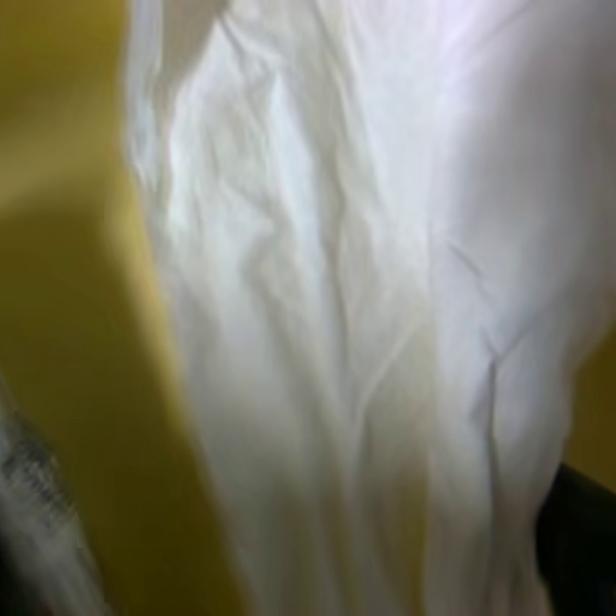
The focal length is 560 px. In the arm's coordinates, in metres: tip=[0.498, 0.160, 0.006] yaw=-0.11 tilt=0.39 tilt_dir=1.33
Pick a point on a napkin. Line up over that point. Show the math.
Napkin: pixel (408, 293)
Going straight down, the gripper lands at: (260, 492)
Offset right in the picture ~ 0.027 m
Offset up in the picture ~ 0.037 m
Picture right, in the arm's axes = (cos(yaw), sin(yaw)) = (cos(-0.11), sin(-0.11)) = (0.994, -0.110)
Picture up, in the arm's axes = (-sin(yaw), cos(yaw)) = (0.110, 0.994)
Move = offset right * picture right + offset up * picture up = 0.027 * (0.994, -0.110) + 0.037 * (0.110, 0.994) = (0.031, 0.034) m
Goal = tip + move = (0.498, 0.160) + (0.031, 0.034) = (0.529, 0.194) m
Distance to move = sqrt(0.031**2 + 0.034**2) = 0.046 m
Lined up already (within 0.02 m)? 0.046 >= 0.02, so no
